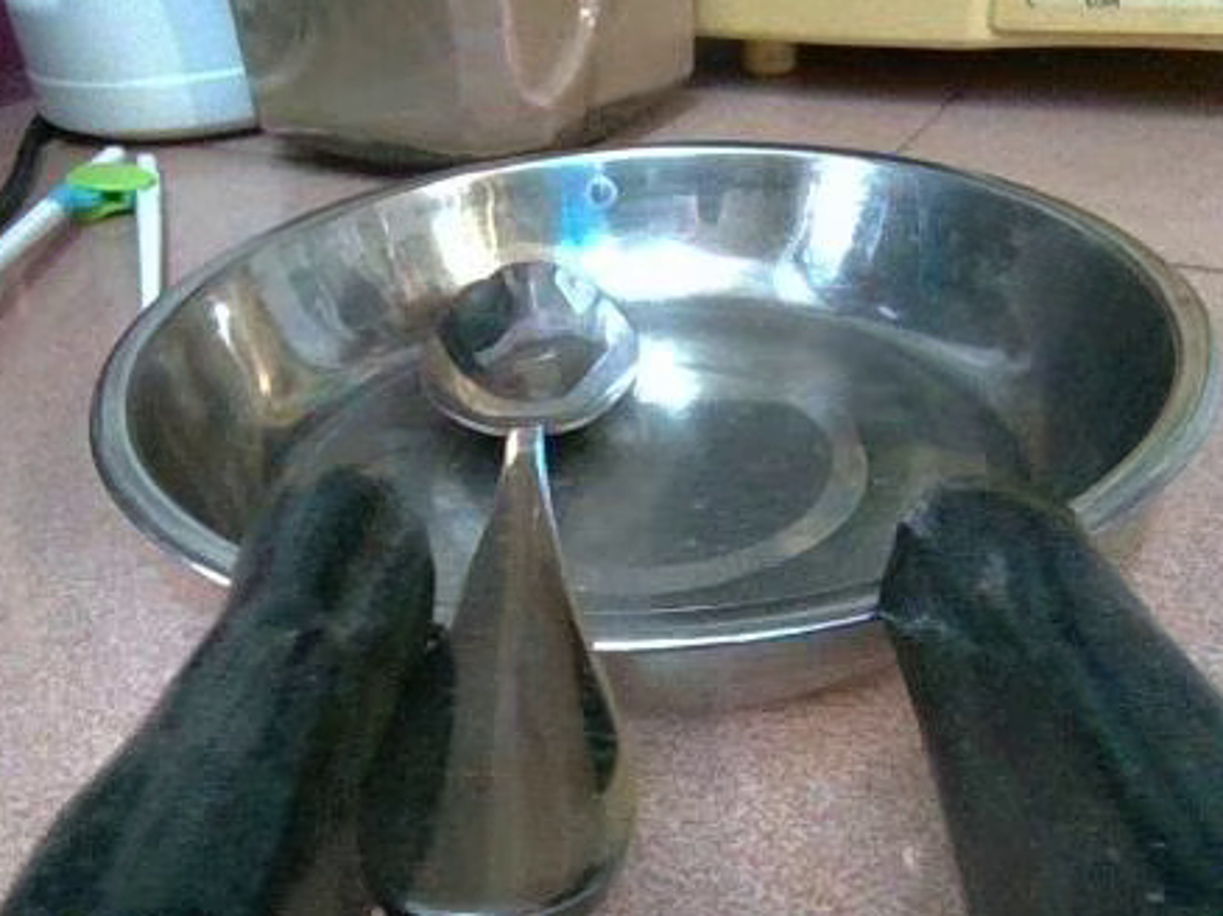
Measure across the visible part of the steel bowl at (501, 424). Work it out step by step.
Actual span: about 14.5 cm
Opposite edges: (93, 424), (1207, 424)
Apparent span = 1207 - 93 = 1114 px
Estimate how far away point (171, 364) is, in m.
0.185
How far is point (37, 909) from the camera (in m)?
0.061
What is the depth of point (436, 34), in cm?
29.9
